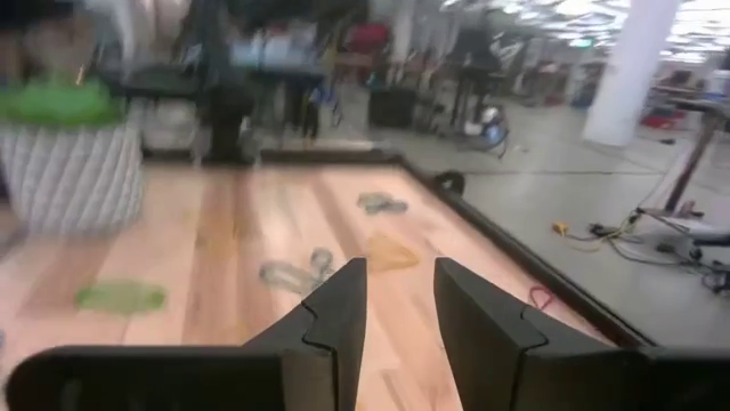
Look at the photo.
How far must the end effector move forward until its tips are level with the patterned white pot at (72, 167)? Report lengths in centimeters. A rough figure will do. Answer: 29
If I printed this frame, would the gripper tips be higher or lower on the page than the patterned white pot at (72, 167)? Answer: lower
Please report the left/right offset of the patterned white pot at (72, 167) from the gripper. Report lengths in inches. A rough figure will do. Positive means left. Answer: +13
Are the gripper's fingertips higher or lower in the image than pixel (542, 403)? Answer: higher
